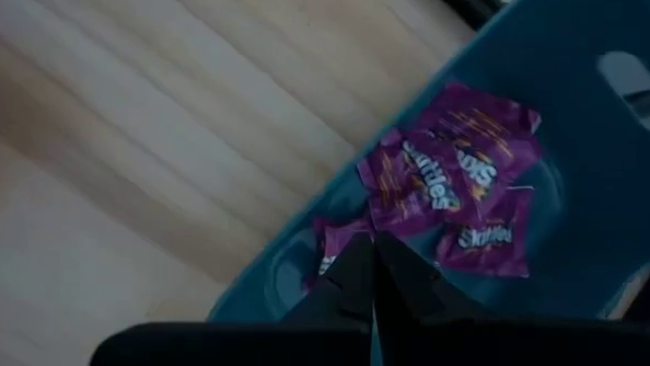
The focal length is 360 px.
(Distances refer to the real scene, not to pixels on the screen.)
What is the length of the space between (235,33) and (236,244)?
151 millimetres

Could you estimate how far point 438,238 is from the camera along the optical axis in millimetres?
266

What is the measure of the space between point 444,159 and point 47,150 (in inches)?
10.63

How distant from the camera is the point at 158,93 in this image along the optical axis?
248mm

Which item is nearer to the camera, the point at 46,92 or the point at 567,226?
the point at 46,92

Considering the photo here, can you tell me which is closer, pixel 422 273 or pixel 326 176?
pixel 422 273

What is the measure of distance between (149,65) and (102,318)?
0.588ft

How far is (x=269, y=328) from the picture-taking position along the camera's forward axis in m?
0.035

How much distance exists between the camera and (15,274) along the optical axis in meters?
0.238

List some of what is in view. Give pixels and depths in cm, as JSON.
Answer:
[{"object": "teal bin", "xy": [588, 127], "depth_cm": 23.3}, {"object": "purple packets", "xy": [429, 182], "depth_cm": 24.4}]

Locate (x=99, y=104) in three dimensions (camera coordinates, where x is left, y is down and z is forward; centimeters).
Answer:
(15.5, -5.4, 24.3)

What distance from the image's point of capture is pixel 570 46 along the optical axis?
0.662ft

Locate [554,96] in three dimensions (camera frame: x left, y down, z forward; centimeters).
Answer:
(-15.3, -5.7, 23.4)

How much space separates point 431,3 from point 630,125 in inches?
6.21

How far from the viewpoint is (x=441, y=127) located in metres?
0.247

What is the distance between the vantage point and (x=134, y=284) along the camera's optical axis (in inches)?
9.79

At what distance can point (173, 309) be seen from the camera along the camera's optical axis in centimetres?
25.2

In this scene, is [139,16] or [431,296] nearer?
[431,296]
